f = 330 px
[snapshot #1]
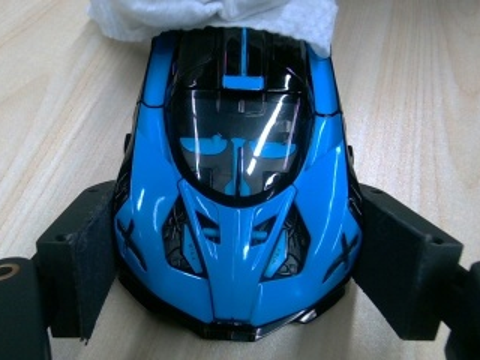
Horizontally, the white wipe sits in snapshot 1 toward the left.
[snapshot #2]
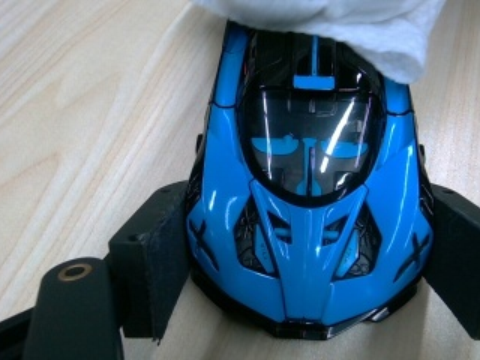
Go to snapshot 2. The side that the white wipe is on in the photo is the right.
